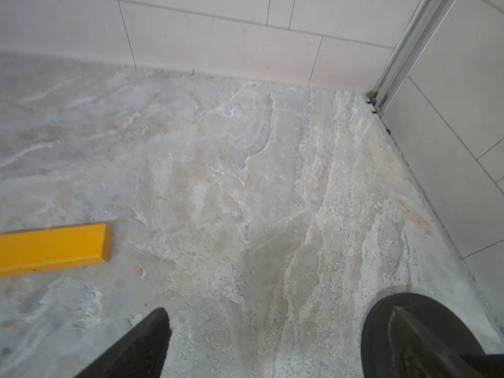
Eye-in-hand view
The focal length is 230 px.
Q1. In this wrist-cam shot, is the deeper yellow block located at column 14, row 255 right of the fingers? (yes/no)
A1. no

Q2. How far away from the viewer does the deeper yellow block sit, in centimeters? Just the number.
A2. 17.5

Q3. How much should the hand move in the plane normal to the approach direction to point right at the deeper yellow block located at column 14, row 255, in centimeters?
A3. 20.4 left, 3.2 down

